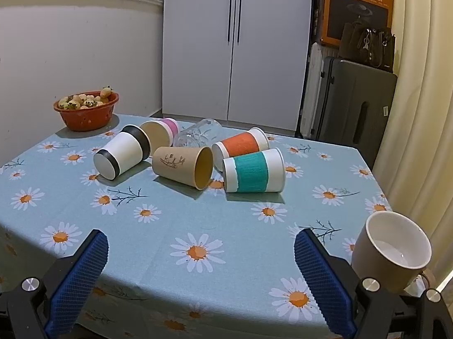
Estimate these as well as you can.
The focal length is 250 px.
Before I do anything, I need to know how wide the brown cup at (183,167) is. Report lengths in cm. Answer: Close to 6.0 centimetres.
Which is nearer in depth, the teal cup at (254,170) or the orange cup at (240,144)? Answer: The teal cup is closer to the camera.
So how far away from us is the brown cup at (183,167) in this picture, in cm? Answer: It's roughly 39.3 centimetres from the lens.
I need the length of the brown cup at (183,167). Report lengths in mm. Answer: around 103 millimetres
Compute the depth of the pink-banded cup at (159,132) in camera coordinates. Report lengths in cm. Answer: Maybe 48.8 centimetres.
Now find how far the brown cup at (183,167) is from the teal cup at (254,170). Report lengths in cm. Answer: ~11.0 centimetres
